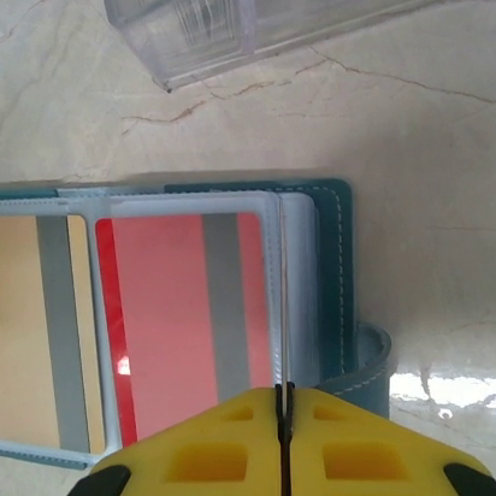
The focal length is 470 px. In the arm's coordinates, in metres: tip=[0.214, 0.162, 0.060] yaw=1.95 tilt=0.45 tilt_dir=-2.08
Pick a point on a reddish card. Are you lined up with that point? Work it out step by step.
Reddish card: at (182, 276)
Spot straight below the gripper: (331, 337)
Offset right in the image ≈ -0.044 m
Offset up in the image ≈ 0.016 m
Image right, in the arm's axes = (cos(yaw), sin(yaw)) = (cos(1.95), sin(1.95)) = (-0.370, 0.929)
Image up, in the arm's axes = (-sin(yaw), cos(yaw)) = (-0.929, -0.370)
Move = offset right × image right + offset up × image up = -0.044 × (-0.370, 0.929) + 0.016 × (-0.929, -0.370) = (0.001, -0.047) m
Goal = tip + move = (0.214, 0.162) + (0.001, -0.047) = (0.215, 0.115) m
Distance to move = √(0.001² + (-0.047)²) = 0.047 m
Lined up (within 0.02 m)? 0.047 ≥ 0.02, so no
